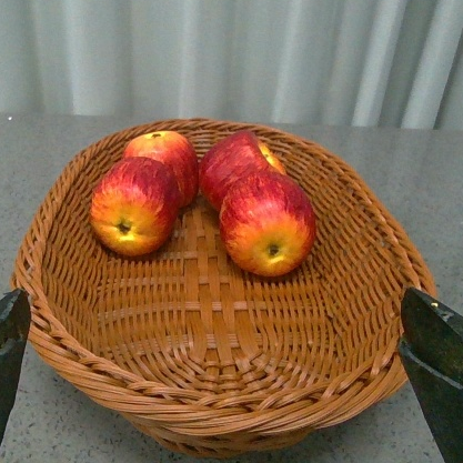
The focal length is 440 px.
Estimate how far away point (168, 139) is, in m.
0.37
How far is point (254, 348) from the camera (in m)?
0.26
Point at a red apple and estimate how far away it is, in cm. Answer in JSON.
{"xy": [136, 197], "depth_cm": 30.2}
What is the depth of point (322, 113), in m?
0.67
